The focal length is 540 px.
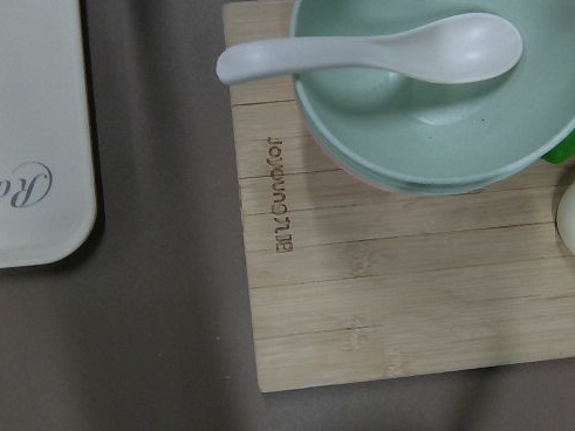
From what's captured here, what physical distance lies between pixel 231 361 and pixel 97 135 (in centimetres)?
16.4

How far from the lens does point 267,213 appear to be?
33.2cm

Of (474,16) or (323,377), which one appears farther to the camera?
(323,377)

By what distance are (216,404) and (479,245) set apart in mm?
192

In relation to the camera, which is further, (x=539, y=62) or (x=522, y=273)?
(x=522, y=273)

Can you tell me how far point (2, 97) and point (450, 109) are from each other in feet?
0.887

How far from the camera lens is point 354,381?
1.104 ft

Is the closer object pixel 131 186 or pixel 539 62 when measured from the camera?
pixel 539 62

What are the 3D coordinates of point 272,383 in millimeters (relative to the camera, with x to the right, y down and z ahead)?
(-9, 103, 337)

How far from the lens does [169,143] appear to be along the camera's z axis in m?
0.342

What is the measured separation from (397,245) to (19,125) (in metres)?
0.246

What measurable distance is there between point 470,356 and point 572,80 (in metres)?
0.181

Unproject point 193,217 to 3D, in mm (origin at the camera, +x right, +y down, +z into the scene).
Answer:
(-59, 1, 343)

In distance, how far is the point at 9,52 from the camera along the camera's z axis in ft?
1.123

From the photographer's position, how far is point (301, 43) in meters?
0.224

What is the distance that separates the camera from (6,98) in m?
0.343

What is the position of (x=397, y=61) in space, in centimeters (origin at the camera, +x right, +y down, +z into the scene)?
(5.1, -7.1, 24.6)

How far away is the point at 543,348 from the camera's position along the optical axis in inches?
13.19

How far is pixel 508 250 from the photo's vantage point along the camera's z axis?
33.3 cm

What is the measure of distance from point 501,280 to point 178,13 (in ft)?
0.863

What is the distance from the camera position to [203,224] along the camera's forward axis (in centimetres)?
34.3
